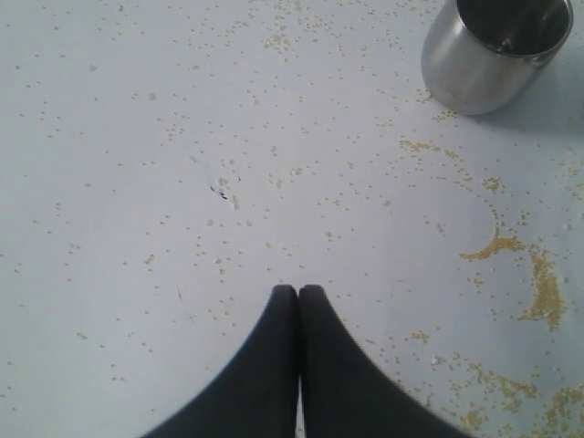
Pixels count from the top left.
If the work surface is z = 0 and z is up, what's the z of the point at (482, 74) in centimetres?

5.4 cm

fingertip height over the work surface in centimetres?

15.6 cm

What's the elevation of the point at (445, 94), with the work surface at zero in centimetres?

2.2 cm

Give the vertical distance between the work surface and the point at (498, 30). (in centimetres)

5.0 cm

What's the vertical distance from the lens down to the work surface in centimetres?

27.9 cm

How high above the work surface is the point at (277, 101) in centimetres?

0.0 cm

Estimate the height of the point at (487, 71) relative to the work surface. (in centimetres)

5.7 cm

